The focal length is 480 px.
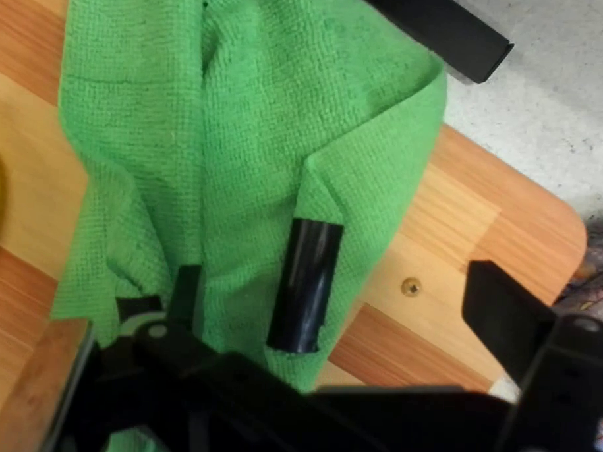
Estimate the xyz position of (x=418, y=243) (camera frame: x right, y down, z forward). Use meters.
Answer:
(0.049, 0.008, 0.213)

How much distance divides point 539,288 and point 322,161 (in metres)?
0.11

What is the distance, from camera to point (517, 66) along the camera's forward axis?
842 millimetres

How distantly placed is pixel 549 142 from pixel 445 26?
0.27 metres

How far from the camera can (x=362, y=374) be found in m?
0.21

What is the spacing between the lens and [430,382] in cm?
21.9

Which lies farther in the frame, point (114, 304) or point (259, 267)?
point (259, 267)

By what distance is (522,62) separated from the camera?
841 millimetres

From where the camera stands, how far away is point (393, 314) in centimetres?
21.5

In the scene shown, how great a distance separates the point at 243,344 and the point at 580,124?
856 mm

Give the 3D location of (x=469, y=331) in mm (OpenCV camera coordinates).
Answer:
(73, 46, 220)

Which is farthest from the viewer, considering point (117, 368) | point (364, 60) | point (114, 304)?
point (364, 60)

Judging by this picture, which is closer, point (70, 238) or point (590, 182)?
point (70, 238)

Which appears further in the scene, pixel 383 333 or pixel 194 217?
pixel 383 333

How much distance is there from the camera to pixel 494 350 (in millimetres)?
149

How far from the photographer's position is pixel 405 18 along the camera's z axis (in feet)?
2.58

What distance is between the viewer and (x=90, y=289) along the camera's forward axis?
180 mm

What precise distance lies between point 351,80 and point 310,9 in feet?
0.10

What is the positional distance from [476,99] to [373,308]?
727 mm

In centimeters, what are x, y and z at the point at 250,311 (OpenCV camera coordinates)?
(-2.1, 3.6, 20.0)

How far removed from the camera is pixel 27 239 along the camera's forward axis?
0.637 feet

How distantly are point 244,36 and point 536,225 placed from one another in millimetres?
146

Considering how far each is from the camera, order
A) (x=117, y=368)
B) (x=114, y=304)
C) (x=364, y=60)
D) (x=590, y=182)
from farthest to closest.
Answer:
1. (x=590, y=182)
2. (x=364, y=60)
3. (x=114, y=304)
4. (x=117, y=368)
